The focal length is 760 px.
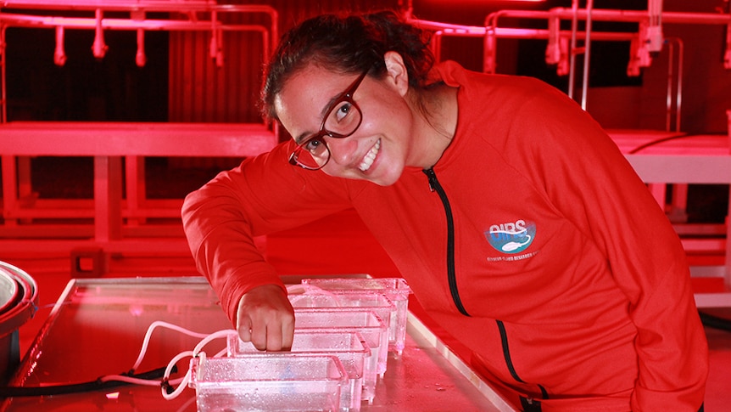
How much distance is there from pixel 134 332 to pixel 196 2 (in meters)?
2.70

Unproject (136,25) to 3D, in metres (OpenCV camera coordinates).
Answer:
(-1.10, -0.87, 3.66)

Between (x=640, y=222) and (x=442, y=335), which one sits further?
(x=442, y=335)

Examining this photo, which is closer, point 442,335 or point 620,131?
point 442,335

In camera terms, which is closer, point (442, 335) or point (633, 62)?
point (442, 335)

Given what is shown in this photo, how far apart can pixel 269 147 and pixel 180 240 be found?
34.0 inches

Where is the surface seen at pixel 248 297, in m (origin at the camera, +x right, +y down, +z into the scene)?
(-0.16, 0.12, 1.02)

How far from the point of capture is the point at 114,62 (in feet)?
35.5

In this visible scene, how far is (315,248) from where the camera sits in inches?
182

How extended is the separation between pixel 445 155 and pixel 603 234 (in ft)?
0.81

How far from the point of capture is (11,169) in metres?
4.92

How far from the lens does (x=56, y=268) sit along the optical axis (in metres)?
4.01

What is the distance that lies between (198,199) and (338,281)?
288 mm

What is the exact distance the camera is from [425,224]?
121cm

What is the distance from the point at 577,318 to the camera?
45.9 inches

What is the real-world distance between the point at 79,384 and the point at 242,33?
26.8 feet

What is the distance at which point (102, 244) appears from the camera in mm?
3867

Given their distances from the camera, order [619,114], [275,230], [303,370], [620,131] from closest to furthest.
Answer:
[303,370] → [275,230] → [620,131] → [619,114]

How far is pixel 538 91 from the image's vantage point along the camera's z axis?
106 centimetres

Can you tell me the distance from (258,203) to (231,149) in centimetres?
227

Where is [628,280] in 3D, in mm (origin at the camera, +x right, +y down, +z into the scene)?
(352, 100, 1022)

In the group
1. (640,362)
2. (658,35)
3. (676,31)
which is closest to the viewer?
(640,362)

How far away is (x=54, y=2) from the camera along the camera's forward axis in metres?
3.33
